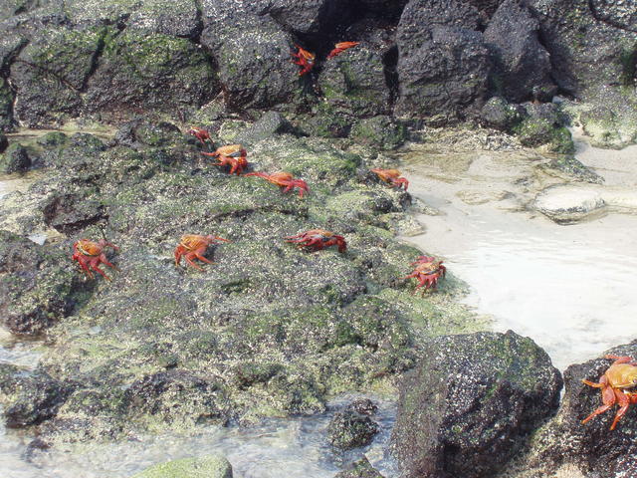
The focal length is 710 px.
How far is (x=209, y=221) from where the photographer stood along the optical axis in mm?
6652

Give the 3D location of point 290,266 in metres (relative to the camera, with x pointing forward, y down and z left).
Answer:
(5.98, 0.23, 0.24)

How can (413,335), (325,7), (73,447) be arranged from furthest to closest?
(325,7) → (413,335) → (73,447)

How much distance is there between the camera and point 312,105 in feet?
33.5

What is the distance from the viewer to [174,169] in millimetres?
7500

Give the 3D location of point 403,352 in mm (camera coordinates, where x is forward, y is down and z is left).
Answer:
(5238, 834, -628)

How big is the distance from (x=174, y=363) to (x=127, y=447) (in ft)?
2.67

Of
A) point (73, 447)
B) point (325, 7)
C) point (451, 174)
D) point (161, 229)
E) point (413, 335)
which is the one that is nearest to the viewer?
point (73, 447)

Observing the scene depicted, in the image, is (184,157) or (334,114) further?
(334,114)

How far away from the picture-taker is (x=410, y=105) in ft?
33.6

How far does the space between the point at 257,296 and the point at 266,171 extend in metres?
2.82

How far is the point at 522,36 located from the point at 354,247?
5524 millimetres

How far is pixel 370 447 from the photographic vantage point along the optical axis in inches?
173

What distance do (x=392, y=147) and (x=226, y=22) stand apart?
307 centimetres

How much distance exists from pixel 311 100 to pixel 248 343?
5.72 metres

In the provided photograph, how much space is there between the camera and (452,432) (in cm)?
390

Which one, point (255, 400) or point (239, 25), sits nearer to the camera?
point (255, 400)

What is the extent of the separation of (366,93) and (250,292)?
527 centimetres

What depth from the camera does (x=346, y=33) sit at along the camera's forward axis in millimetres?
10891

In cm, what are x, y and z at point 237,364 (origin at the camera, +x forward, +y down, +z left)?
(505, 90, 58)

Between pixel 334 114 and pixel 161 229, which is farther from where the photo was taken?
pixel 334 114

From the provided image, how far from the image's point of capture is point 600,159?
9.30 meters

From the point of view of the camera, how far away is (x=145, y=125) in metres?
8.24
